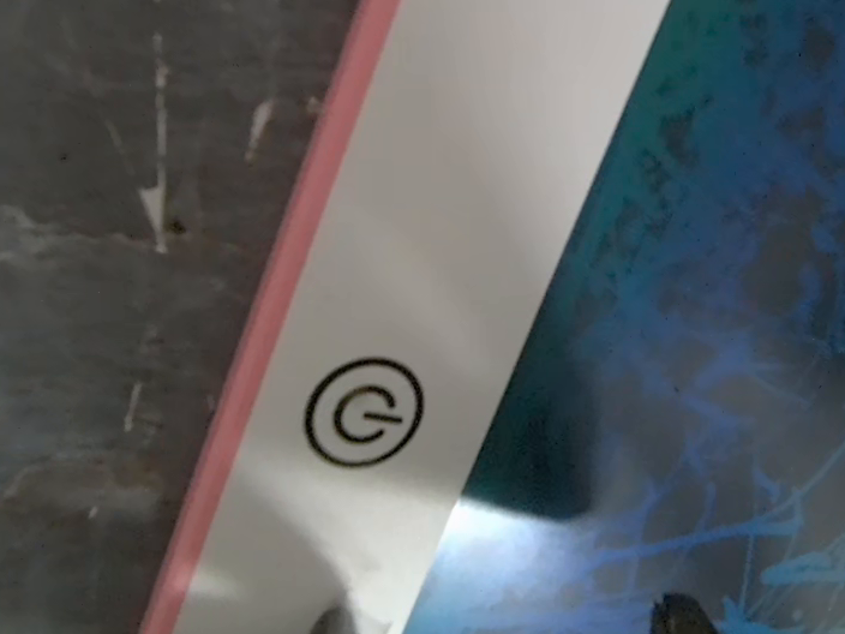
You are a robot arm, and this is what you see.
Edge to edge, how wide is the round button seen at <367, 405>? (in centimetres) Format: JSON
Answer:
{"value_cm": 1.3}
